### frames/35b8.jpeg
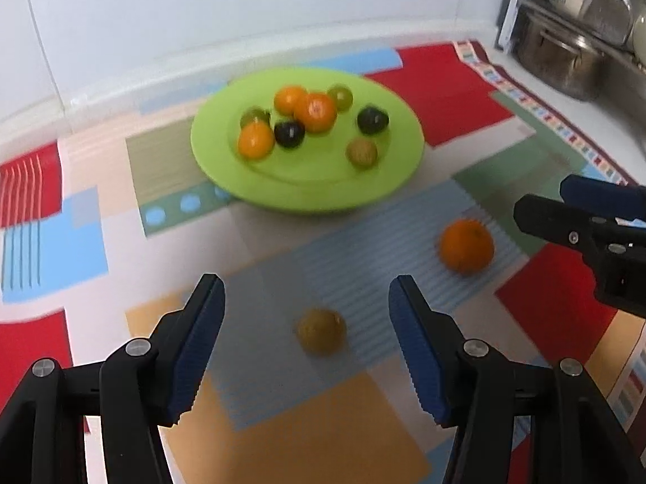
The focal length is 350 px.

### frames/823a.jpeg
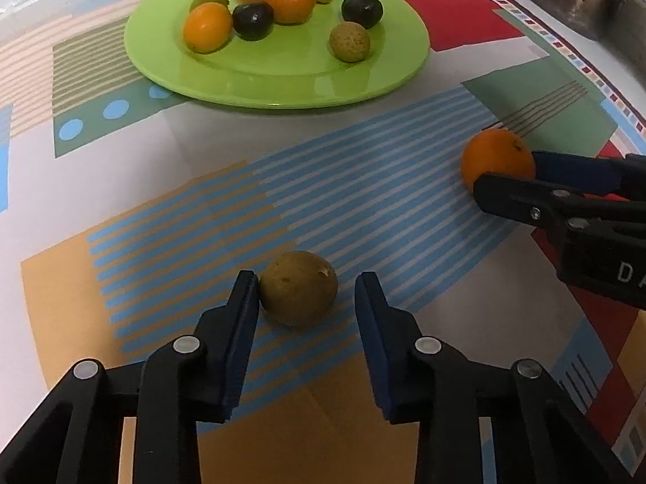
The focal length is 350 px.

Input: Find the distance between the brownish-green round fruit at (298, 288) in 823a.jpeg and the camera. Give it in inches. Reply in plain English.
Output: The brownish-green round fruit at (298, 288) in 823a.jpeg has a depth from the camera of 4.3 inches.
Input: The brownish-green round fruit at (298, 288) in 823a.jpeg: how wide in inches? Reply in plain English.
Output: The real-world width of the brownish-green round fruit at (298, 288) in 823a.jpeg is close to 1.1 inches.
